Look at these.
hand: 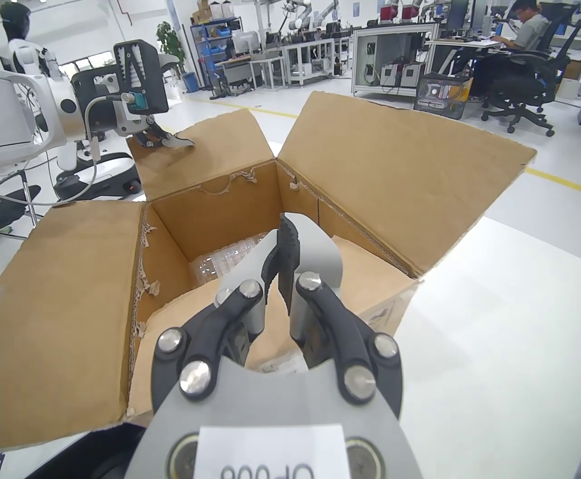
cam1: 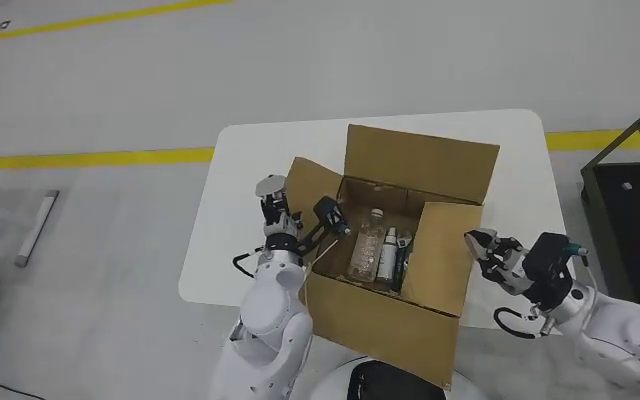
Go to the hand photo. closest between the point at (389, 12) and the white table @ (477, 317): the white table @ (477, 317)
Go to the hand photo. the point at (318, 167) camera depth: 30.2 cm
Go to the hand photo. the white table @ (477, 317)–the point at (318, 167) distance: 30.6 cm
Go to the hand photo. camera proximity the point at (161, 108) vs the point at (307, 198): the point at (161, 108)
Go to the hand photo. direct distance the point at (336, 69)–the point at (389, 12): 208.0 cm
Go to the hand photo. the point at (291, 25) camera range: 415.3 cm
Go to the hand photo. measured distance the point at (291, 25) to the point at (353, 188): 571.6 cm
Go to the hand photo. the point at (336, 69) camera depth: 466.4 cm
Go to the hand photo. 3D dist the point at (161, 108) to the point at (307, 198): 21.1 cm
